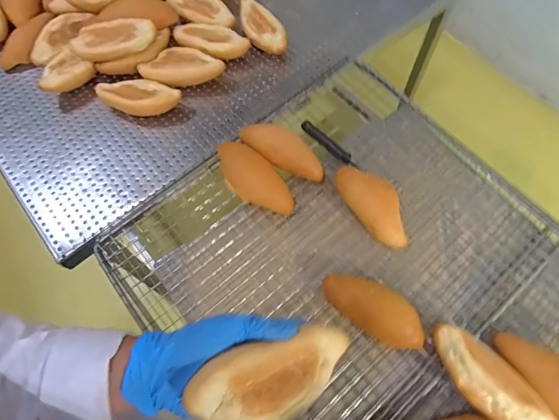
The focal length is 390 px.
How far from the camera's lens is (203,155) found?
2.116 feet

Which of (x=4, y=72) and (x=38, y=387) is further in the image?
(x=4, y=72)

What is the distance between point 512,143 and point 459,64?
454 mm

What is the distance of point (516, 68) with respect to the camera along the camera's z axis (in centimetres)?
166.9

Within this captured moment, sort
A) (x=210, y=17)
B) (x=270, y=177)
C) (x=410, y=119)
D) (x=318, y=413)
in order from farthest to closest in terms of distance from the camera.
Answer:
(x=210, y=17) → (x=410, y=119) → (x=270, y=177) → (x=318, y=413)

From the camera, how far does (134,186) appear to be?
2.084ft

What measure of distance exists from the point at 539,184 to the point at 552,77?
48.9 centimetres

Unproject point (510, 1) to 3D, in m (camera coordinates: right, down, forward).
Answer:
(0.931, -0.841, 1.536)

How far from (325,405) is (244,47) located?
60.0cm

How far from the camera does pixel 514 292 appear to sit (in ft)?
1.773

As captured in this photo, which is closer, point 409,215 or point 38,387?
point 38,387

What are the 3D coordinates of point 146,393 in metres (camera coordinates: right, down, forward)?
(-0.109, 0.150, 0.323)

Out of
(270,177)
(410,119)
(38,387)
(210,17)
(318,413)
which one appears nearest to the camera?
(38,387)

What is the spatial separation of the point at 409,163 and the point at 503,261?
202 millimetres

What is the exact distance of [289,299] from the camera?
541mm

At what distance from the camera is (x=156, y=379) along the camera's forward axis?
31.9cm

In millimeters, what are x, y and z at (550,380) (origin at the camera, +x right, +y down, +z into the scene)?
(320, 202, 461)

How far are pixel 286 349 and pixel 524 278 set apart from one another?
0.403m

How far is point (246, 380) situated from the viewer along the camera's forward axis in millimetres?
311

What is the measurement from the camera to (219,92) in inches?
28.51

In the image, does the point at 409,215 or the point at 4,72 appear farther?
the point at 4,72

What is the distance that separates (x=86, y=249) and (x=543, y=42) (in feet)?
5.984

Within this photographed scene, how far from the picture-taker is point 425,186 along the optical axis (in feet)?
2.040
